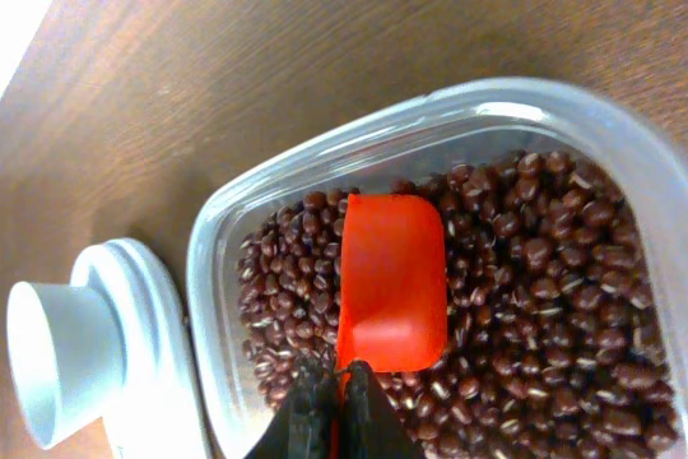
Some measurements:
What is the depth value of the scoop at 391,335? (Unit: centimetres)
The depth is 11 cm.
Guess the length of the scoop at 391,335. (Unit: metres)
Looks like 0.05 m.
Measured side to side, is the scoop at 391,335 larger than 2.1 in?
No
